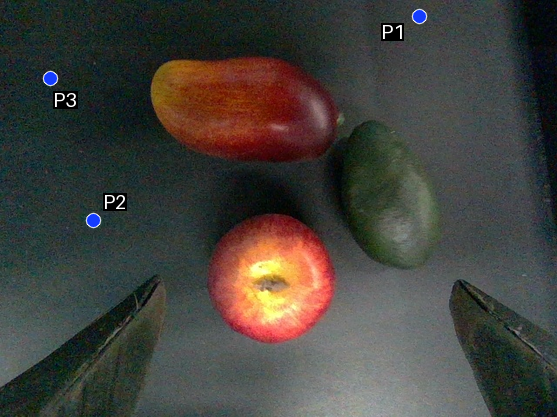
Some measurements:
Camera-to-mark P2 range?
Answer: I'd say 241 mm.
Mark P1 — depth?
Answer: The camera is 255 mm from mark P1.
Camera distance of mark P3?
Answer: Around 241 mm.
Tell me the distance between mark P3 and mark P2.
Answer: Roughly 104 mm.
